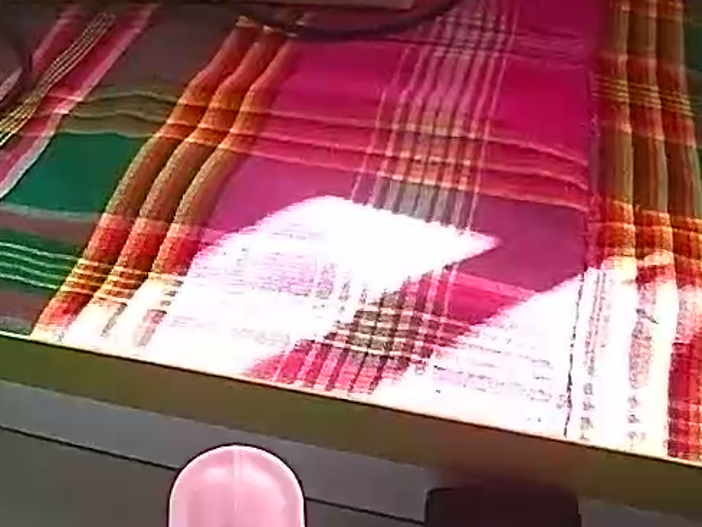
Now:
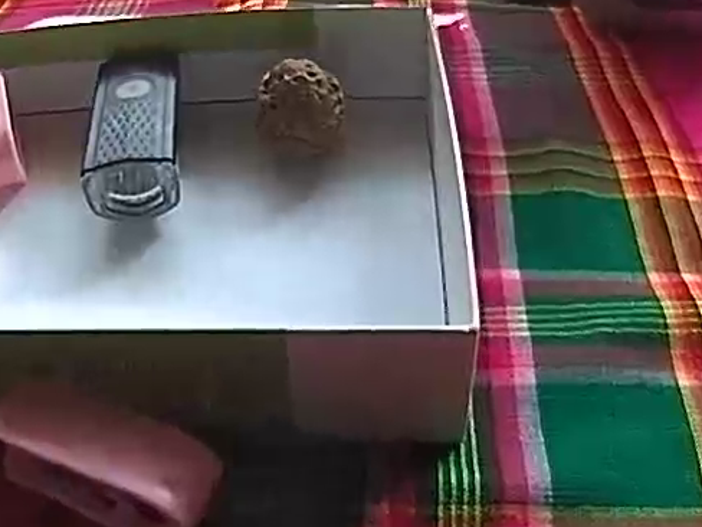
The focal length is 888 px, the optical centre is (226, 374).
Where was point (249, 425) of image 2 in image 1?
out of view
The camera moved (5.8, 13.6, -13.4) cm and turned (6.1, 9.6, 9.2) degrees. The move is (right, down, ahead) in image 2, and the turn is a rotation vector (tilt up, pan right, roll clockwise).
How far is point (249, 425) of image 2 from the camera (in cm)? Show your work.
In image 1: out of view, so can't triangulate
Depth by eye: about 19.3 cm
